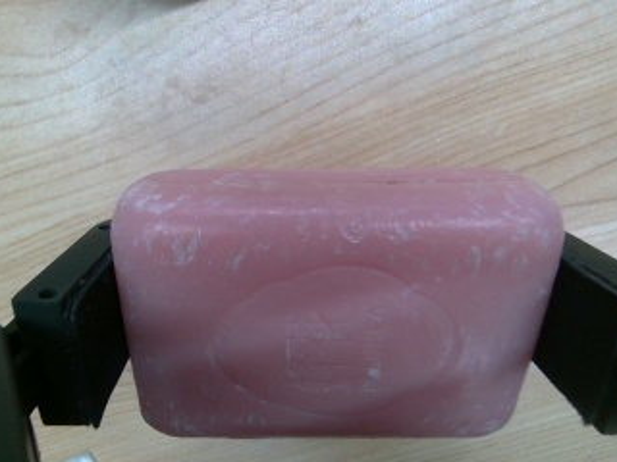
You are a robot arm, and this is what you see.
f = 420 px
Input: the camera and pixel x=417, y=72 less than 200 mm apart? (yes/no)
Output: Yes
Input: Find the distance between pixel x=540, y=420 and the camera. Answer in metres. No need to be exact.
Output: Depth: 0.15 m.
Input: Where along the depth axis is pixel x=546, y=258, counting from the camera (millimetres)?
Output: Around 73 mm.
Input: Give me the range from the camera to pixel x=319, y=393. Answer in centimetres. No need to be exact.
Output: It's 8 cm away.
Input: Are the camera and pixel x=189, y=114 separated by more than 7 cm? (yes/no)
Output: Yes
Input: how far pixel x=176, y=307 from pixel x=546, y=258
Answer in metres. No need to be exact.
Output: approx 0.06 m
